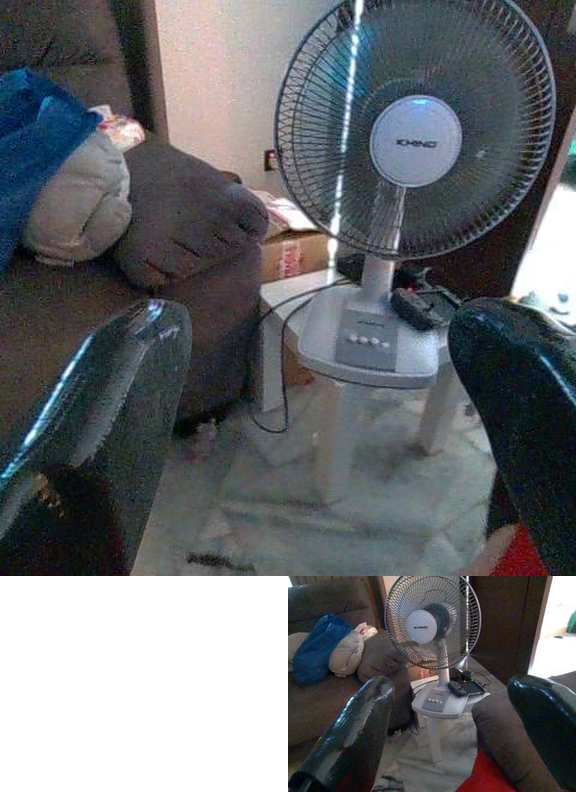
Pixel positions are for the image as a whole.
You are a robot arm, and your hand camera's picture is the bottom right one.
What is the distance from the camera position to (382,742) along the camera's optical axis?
3.20 inches

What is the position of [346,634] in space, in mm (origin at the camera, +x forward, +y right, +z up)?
(965, -455, 262)

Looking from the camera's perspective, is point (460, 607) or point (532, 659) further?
point (532, 659)

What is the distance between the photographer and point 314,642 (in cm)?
88.7

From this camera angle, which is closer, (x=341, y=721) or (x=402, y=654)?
(x=341, y=721)

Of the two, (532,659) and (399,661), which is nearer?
(399,661)

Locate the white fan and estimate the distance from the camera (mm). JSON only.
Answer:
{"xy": [432, 623], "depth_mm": 557}

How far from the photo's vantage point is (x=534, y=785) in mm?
387

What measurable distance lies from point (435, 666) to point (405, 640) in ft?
0.49

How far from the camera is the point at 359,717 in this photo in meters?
0.07

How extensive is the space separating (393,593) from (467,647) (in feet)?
1.03

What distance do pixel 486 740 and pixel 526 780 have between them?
0.12m

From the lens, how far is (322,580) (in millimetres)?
1197

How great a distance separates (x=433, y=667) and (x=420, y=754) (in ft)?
1.85

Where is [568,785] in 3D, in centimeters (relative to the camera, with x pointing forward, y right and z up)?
(6.9, 5.1, -3.8)

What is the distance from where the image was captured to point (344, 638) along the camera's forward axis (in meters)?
0.95

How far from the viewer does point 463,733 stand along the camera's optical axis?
1.13 meters

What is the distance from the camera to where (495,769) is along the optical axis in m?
0.48
